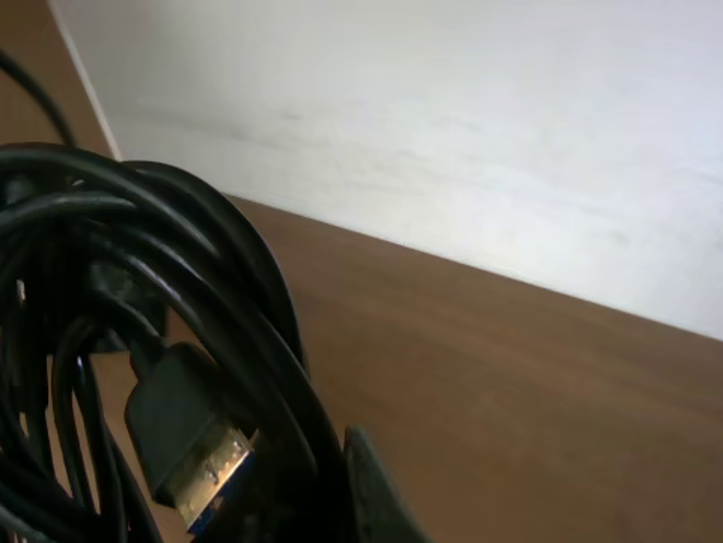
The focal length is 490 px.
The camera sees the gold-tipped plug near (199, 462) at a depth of 4 in.
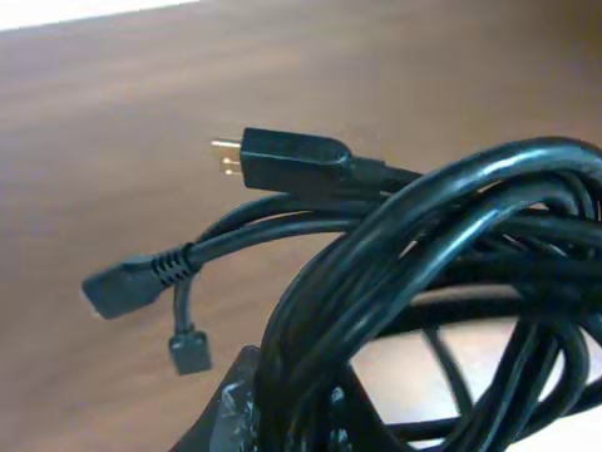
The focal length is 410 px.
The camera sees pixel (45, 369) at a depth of 12 in.
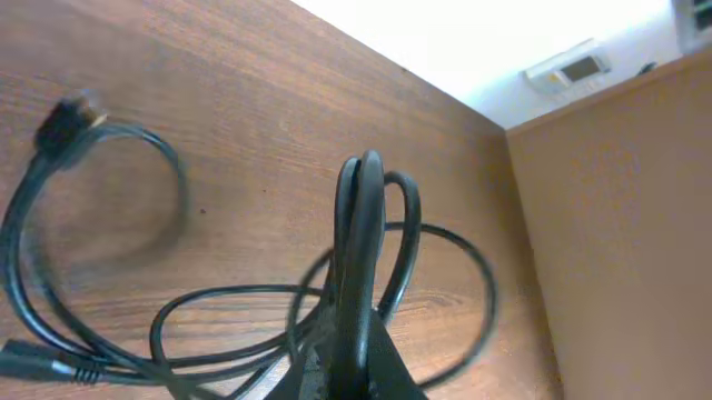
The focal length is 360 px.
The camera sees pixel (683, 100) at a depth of 28 in.
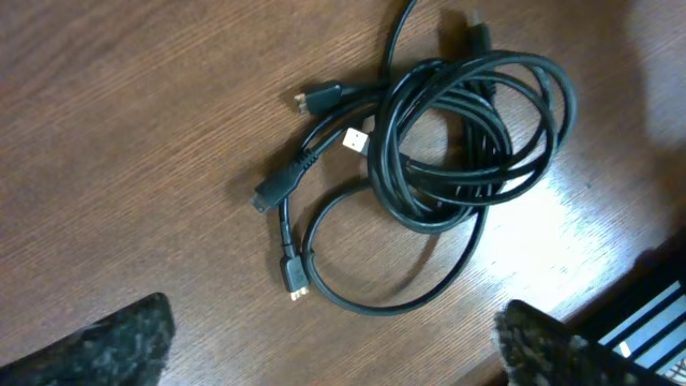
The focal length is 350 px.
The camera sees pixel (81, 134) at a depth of 7 in.
